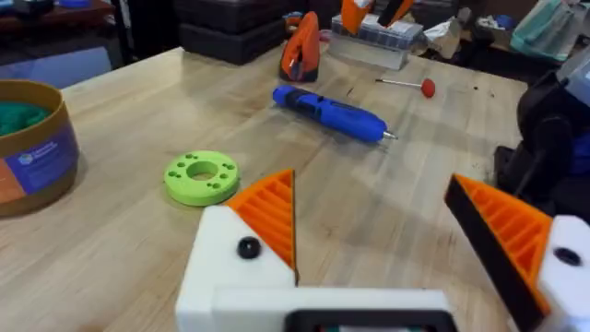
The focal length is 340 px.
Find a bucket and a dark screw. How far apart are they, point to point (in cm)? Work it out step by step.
Bucket: at (40, 152), depth ≈ 33.2 cm
Dark screw: at (251, 253), depth ≈ 14.8 cm
Offset across the image ≈ 23.8 cm
Depth offset = 33.2 - 14.8 = 18.4 cm
Straight-line distance = √(offset across the image² + depth offset²) = √(23.8² + 18.4²) = 30.1 cm
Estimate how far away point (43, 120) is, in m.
0.358
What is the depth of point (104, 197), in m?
0.389
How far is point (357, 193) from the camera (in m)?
0.437
